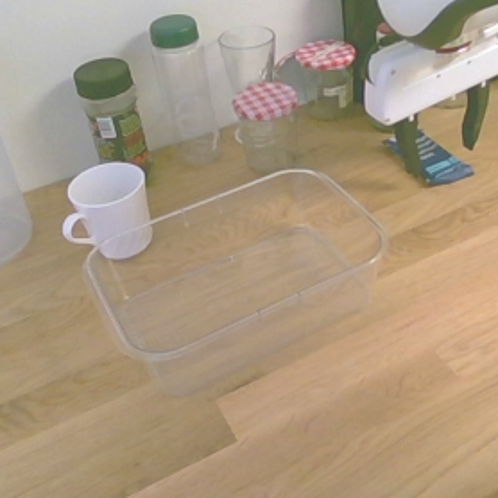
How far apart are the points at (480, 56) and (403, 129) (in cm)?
11.7
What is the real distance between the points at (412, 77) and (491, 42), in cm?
11.1
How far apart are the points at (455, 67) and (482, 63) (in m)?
0.041
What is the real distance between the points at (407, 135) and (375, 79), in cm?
9.2
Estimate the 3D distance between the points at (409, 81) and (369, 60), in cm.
5.5
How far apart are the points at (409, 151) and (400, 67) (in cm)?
12.6
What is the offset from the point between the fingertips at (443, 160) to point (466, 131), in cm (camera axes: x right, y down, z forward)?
2.9, -3.6, 0.3
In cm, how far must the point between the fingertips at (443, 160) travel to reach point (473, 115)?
6.6
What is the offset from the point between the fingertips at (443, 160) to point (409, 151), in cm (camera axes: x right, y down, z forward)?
-4.8, -0.8, -4.7
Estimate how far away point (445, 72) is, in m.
0.767
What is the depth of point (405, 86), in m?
0.745
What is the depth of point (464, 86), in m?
0.795
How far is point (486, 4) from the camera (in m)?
0.527
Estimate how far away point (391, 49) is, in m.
0.728
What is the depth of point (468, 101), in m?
0.841
